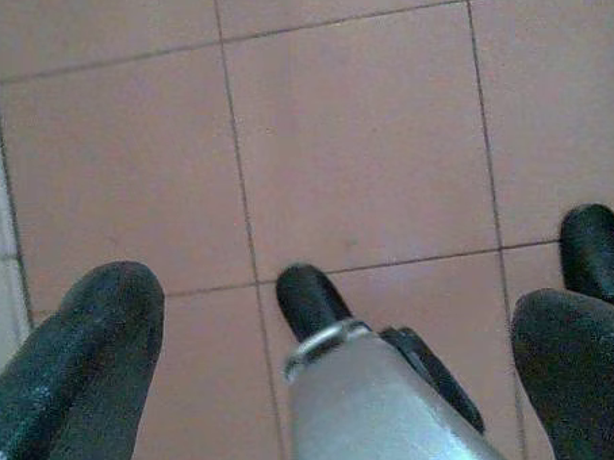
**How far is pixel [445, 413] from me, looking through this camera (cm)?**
16.9

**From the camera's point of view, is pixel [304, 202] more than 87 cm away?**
no

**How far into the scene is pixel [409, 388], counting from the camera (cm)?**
18.3

